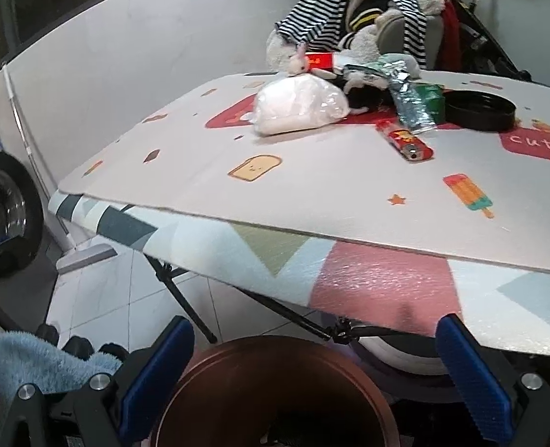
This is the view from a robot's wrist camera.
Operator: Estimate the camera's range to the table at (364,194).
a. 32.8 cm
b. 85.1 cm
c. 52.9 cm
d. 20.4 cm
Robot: d.
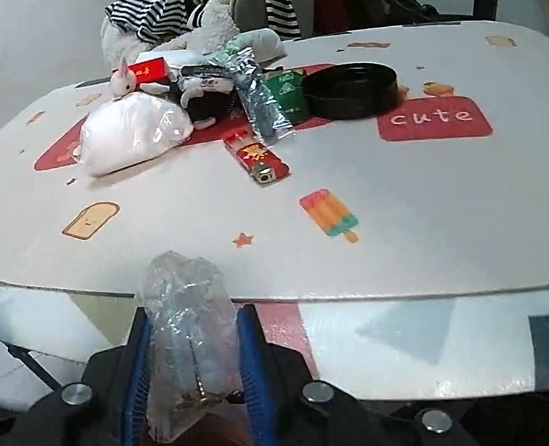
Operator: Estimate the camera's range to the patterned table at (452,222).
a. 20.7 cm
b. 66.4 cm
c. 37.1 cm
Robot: a.
